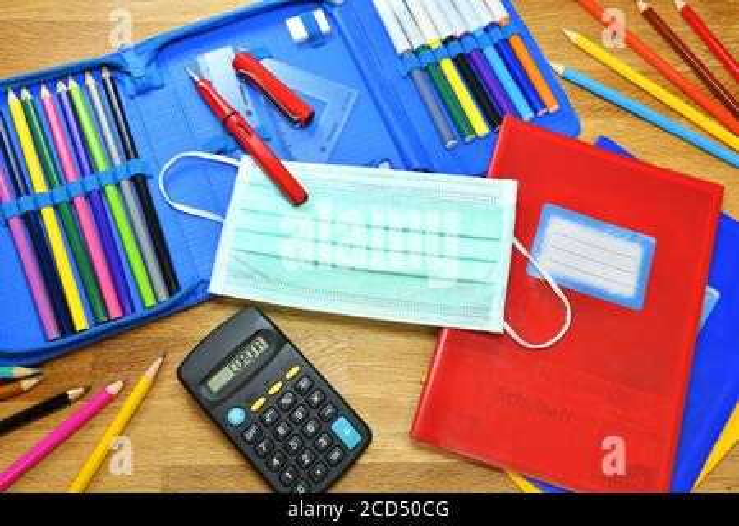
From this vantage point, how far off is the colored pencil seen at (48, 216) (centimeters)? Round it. about 71 cm
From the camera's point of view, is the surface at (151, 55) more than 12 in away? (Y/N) Y
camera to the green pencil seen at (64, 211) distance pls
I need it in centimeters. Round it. about 71 cm
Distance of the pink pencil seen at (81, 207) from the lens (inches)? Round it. about 28 in
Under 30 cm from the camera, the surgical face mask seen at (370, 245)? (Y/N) N
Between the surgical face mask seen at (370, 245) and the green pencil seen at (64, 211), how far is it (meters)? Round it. about 0.20 m
